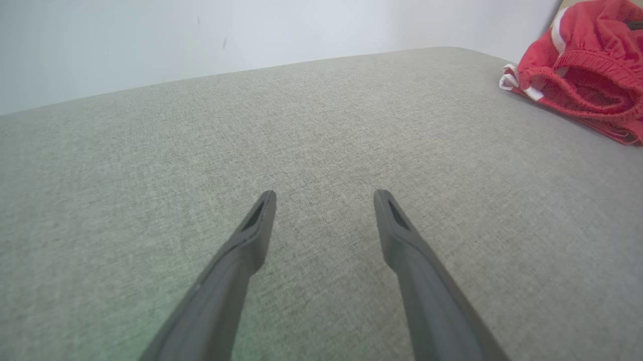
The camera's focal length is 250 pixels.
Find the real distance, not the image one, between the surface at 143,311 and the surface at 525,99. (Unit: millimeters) 394
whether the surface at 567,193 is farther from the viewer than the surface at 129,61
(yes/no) No.
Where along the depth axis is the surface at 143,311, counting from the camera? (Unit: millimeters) 83
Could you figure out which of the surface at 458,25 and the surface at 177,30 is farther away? surface at 458,25
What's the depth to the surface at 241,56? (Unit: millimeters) 445
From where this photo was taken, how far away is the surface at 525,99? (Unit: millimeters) 277
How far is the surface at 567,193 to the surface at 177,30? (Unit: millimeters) 523
